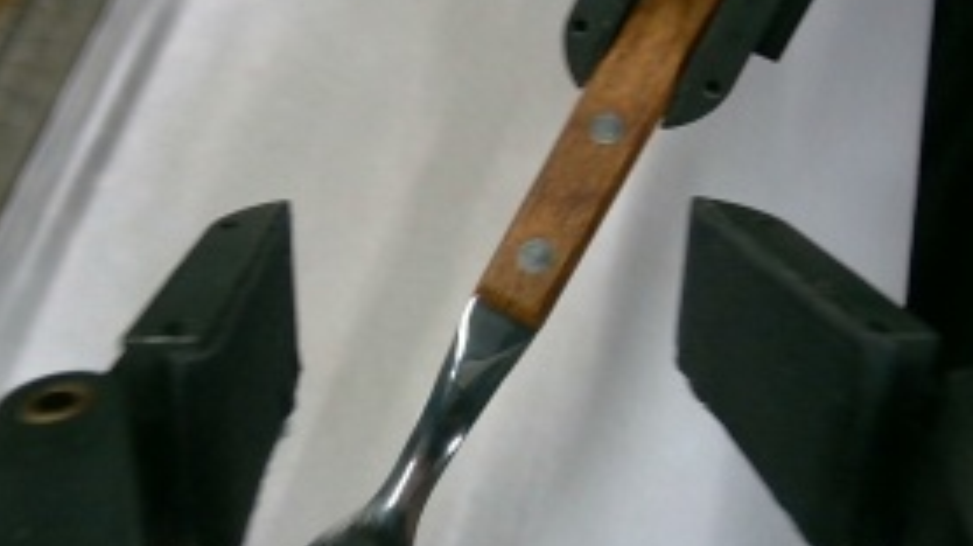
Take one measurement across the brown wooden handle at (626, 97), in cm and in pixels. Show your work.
Actual size ≈ 1.2 cm
Edges: (593, 79), (660, 117)
Apparent size = √((660 - 593)² + (117 - 79)²) = 77 px
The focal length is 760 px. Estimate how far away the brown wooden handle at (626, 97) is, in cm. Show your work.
Depth = focal length × actual size / apparent size = 760 × 1.2 / 77 = 11.8 cm
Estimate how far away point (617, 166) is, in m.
0.115
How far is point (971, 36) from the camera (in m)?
0.248
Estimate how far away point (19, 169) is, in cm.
21.9
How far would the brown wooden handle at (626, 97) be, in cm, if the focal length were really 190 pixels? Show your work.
Depth = focal length × actual size / apparent size = 190 × 1.2 / 77 = 3.0 cm
